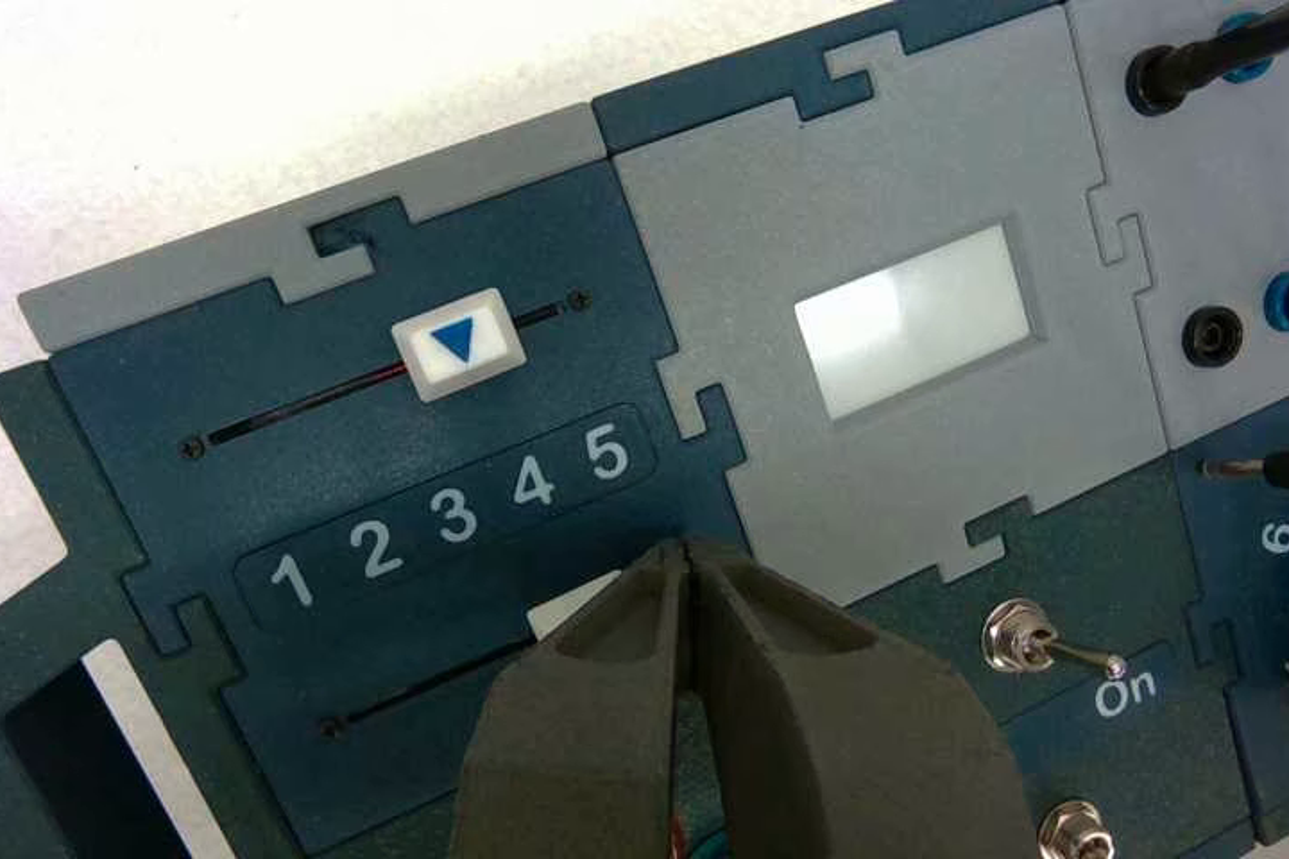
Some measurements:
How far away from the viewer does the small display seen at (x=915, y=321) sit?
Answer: 15.7 cm
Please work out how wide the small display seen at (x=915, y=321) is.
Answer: 2.5 cm
